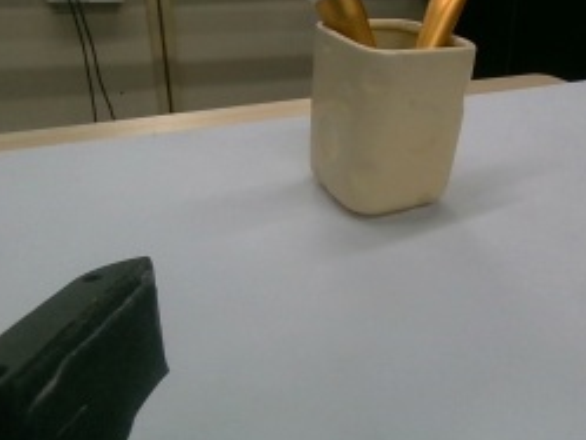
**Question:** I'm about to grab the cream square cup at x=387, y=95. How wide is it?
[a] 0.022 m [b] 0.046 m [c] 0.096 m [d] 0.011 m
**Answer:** c

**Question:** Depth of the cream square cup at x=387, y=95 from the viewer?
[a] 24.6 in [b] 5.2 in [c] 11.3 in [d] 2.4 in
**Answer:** c

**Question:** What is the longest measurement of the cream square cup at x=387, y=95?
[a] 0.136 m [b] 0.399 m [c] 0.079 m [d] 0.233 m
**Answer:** a

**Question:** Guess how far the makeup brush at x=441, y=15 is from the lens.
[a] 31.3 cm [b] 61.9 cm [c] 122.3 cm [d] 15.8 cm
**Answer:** a

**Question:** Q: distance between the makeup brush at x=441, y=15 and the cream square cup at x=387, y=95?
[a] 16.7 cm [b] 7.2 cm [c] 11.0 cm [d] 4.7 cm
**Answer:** b

